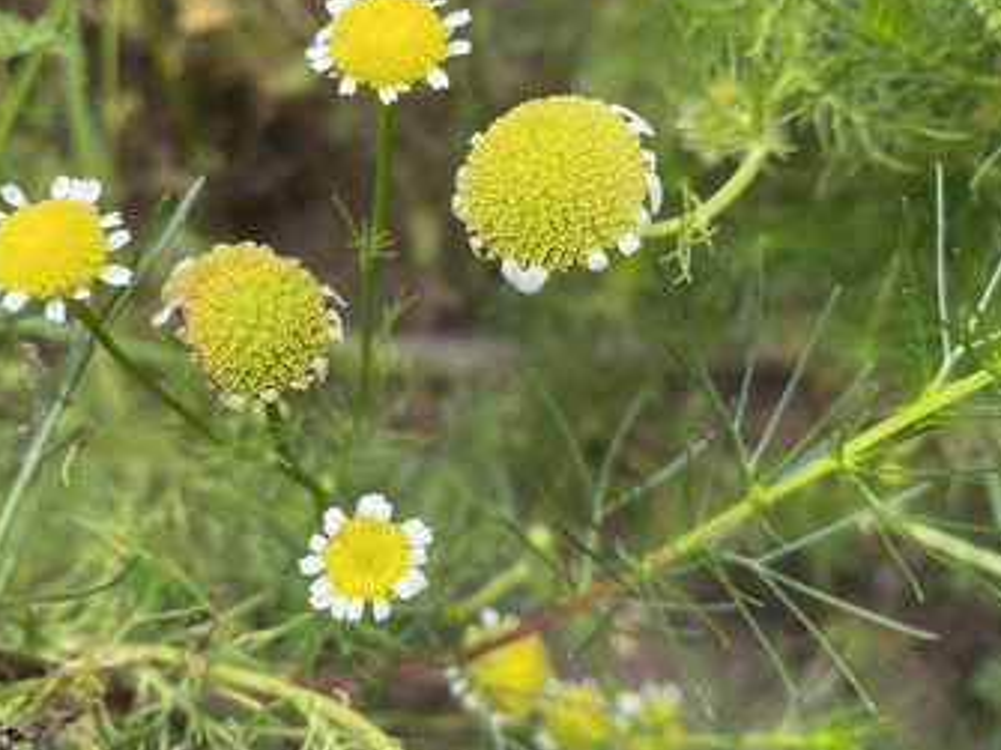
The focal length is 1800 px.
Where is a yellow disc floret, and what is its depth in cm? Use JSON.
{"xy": [557, 186], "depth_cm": 9.5}
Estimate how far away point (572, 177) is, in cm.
9.5
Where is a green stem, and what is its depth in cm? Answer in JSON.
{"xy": [372, 258], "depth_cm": 10.0}
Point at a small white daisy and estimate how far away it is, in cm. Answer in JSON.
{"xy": [386, 37], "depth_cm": 9.7}
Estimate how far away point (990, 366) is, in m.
0.09
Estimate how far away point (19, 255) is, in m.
0.09
